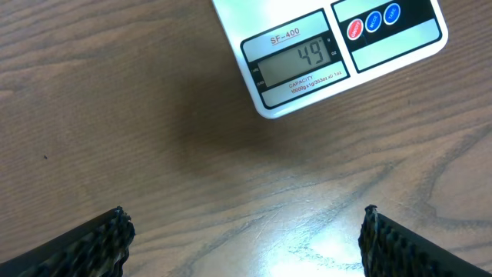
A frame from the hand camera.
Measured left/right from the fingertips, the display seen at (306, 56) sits 0.045 m to the right.
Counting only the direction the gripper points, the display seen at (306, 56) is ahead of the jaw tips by 0.122 m.
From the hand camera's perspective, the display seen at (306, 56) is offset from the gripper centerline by 0.046 m up.
